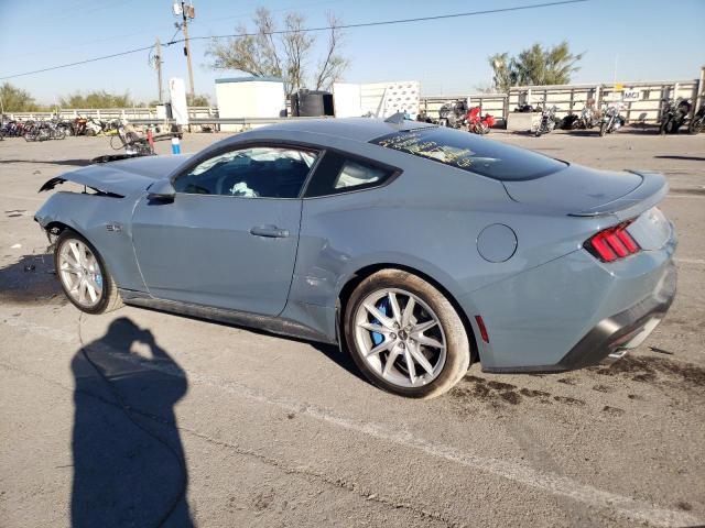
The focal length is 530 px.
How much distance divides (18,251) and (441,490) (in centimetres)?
664

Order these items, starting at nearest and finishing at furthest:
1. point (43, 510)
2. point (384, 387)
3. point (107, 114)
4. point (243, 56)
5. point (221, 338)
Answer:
point (43, 510)
point (384, 387)
point (221, 338)
point (107, 114)
point (243, 56)

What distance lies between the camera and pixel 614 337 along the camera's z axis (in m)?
2.51

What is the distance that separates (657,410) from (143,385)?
2.99 m

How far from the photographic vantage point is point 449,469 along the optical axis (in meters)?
2.47

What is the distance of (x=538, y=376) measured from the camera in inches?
128

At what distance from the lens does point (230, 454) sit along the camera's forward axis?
2.66m

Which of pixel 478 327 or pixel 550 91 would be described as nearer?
pixel 478 327

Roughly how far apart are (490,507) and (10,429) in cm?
262

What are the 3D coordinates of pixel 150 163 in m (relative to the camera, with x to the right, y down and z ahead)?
(-1.87, -0.93, 4.90)

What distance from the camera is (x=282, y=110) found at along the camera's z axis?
107ft

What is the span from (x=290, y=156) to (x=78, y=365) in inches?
81.9

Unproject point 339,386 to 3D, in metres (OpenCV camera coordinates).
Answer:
(-0.08, 0.75, 3.24)

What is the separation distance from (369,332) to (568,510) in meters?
1.37

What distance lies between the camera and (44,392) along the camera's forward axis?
3.36m

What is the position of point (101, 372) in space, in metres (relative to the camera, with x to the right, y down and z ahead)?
(-1.69, 0.73, 3.57)

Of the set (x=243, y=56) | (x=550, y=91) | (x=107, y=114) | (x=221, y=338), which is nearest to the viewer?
(x=221, y=338)

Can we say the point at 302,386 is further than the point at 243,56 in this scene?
No

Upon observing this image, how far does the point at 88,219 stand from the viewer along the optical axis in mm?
4223

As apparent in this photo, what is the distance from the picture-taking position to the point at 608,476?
2342 mm

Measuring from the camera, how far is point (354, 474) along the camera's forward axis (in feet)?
8.09

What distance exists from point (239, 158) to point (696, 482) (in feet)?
10.2

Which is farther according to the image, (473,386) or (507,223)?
(473,386)
